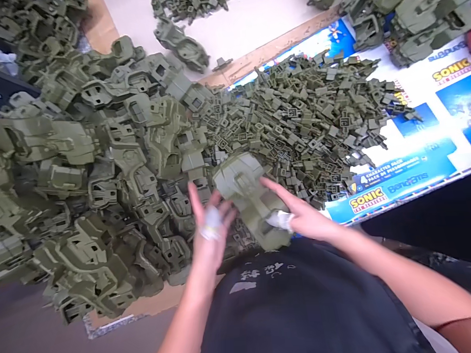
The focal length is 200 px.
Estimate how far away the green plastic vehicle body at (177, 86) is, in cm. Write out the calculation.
Opposite edges: (146, 56), (206, 108)
Actual size ≈ 21.2 cm
Size in the image = √((206 - 146)² + (108 - 56)²) = 79 px
Depth = focal length · actual size / size in the image = 200 · 21.2 / 79 = 53.7 cm
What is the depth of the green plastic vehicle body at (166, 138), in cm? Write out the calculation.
Opposite edges: (173, 98), (157, 177)
Actual size ≈ 18.3 cm
Size in the image = √((173 - 157)² + (177 - 98)²) = 81 px
Depth = focal length · actual size / size in the image = 200 · 18.3 / 81 = 45.2 cm
